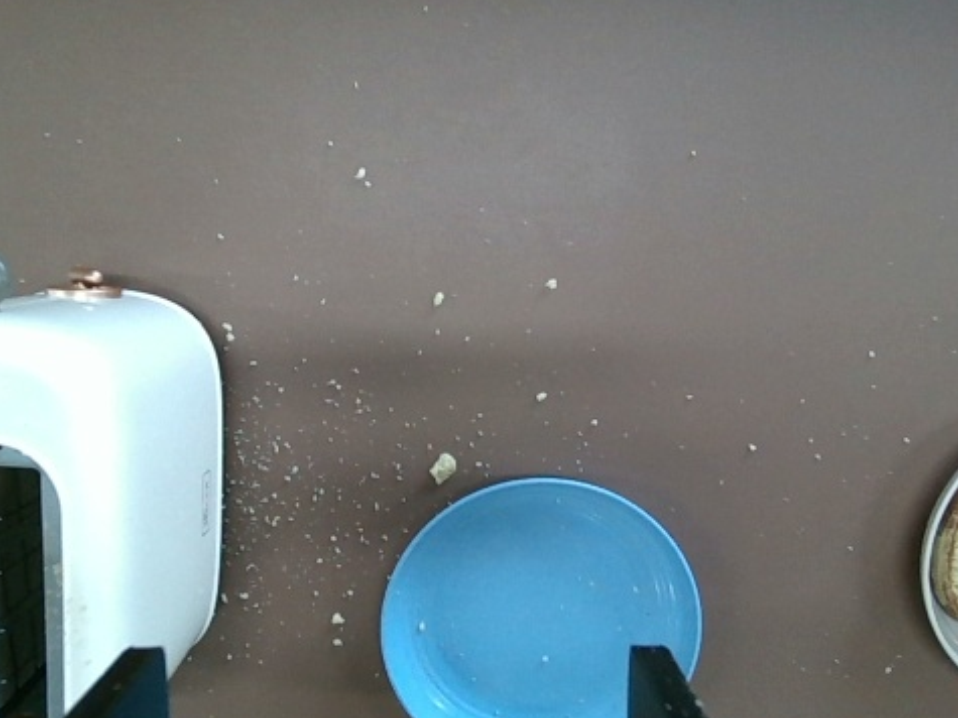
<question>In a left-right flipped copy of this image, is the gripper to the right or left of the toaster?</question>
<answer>left</answer>
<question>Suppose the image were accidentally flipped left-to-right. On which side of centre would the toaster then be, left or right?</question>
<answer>right</answer>
